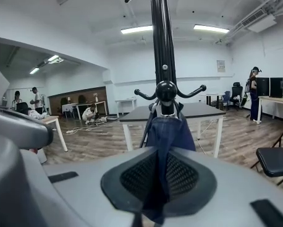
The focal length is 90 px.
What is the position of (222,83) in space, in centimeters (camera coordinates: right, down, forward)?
(358.2, -129.4, 302.1)

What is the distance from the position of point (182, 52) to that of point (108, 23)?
3004 millimetres

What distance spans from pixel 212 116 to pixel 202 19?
3.435 metres

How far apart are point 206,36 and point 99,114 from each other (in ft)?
19.568

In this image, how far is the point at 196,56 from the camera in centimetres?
301.1

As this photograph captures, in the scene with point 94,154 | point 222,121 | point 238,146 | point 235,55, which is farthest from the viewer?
point 235,55

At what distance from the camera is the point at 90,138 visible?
2.392m

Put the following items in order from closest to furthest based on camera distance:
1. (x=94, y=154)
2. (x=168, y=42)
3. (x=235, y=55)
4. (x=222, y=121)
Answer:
1. (x=168, y=42)
2. (x=222, y=121)
3. (x=94, y=154)
4. (x=235, y=55)

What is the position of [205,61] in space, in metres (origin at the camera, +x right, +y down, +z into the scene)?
(2.655, -2.192, 2.968)

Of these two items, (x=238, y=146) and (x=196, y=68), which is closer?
(x=238, y=146)

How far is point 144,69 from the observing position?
11.827ft

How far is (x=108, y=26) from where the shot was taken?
94.02 inches

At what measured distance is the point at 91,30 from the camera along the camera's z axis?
8.002 feet

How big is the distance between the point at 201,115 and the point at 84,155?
6.880 feet

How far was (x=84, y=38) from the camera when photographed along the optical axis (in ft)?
7.692

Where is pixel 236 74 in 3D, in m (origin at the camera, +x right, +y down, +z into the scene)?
(4.128, -1.647, 2.564)

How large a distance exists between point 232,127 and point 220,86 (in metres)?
2.447

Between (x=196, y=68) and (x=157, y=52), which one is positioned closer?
(x=157, y=52)

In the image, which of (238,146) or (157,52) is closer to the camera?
(157,52)

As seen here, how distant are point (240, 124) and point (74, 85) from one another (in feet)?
22.582

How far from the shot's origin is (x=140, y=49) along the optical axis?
3.407 m

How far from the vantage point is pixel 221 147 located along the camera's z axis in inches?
47.91

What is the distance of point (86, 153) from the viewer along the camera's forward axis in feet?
5.730
